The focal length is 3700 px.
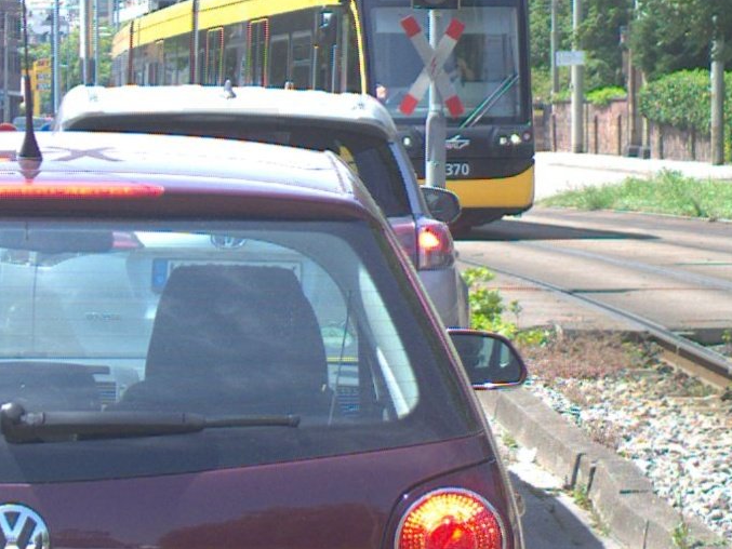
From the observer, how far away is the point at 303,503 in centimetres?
528

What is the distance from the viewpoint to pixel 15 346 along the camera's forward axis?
515 cm

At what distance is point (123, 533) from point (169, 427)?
393 mm

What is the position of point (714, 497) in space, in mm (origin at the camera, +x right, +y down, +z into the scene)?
(1370, 870, 14701)

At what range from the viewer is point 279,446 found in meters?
6.48

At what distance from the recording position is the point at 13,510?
5.14 m

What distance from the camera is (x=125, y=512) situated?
5183 millimetres

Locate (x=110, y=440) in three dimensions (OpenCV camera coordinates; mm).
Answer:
(-384, 249, 5579)

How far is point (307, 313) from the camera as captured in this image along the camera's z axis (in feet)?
21.3

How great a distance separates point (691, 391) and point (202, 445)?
598 inches

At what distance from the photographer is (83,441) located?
5599mm

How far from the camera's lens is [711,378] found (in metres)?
22.1

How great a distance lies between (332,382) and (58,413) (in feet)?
1.61

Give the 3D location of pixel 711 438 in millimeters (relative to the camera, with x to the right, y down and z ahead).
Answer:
(1652, 779, 17867)

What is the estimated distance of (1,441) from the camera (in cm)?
560
